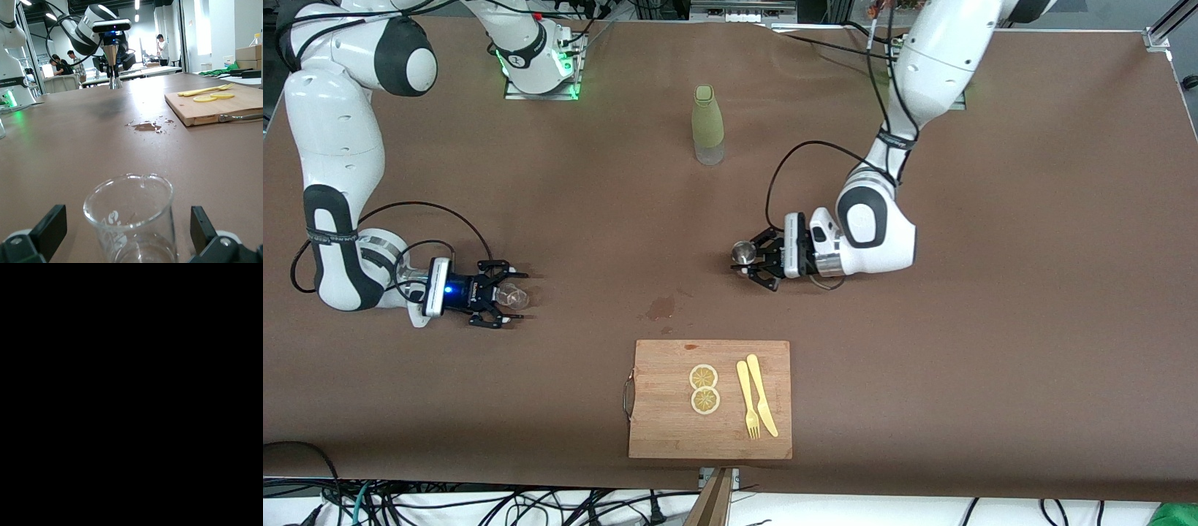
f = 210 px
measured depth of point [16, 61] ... 105.7 centimeters.
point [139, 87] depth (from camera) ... 115.9 centimeters.
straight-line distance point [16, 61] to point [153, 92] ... 68.5 centimeters.
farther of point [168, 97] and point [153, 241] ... Point [168, 97].
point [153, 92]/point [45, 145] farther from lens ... Point [153, 92].
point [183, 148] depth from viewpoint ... 30.3 centimeters.
